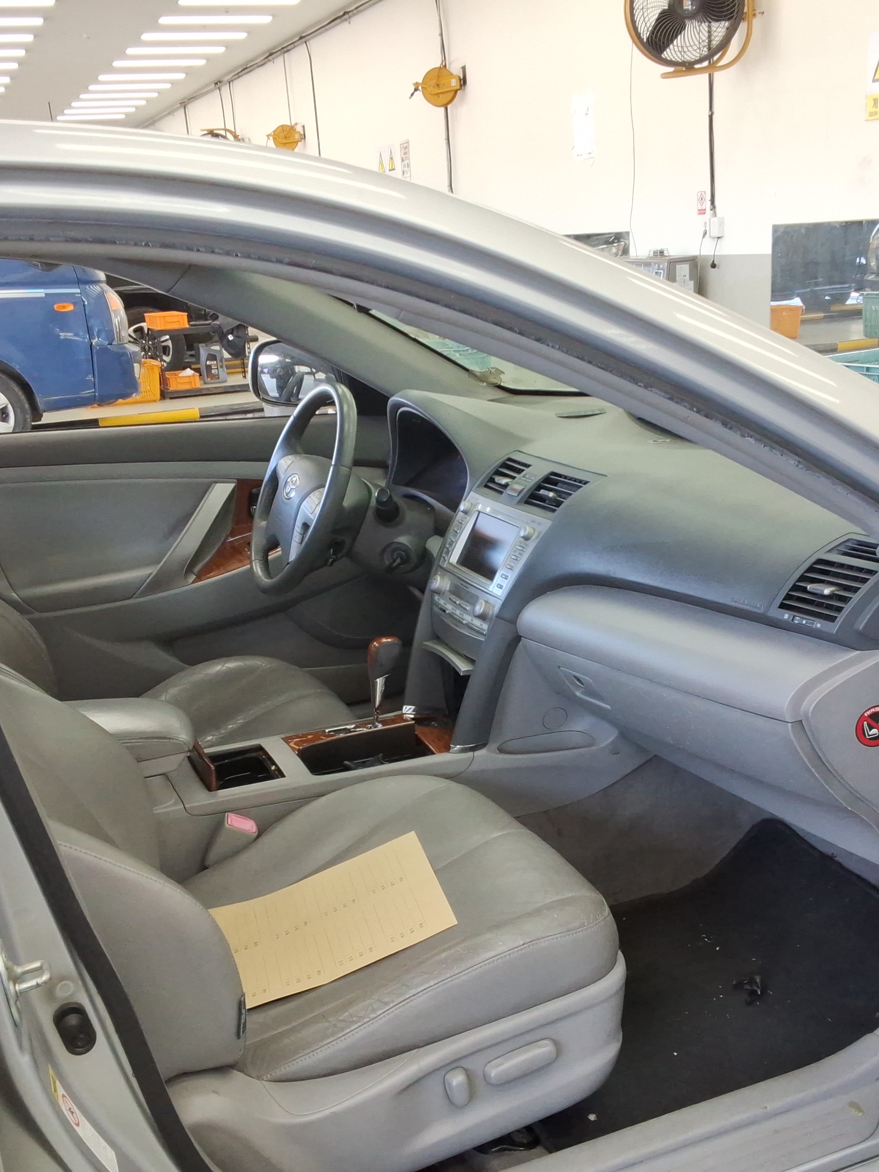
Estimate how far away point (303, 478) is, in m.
2.23
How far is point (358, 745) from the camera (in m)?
1.98
